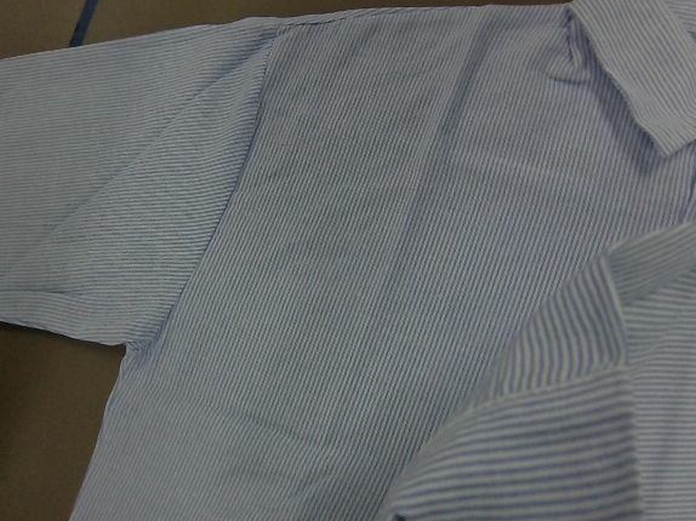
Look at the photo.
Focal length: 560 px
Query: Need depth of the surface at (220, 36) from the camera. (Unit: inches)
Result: 14.3 inches from the camera.
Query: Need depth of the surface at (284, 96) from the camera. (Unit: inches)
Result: 13.8 inches from the camera.
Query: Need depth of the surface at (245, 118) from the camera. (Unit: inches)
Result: 13.8 inches from the camera.
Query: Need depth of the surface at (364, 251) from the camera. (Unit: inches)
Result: 12.7 inches from the camera.
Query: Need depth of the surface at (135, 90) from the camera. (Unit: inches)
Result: 14.8 inches from the camera.
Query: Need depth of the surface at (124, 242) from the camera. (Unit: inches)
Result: 14.0 inches from the camera.
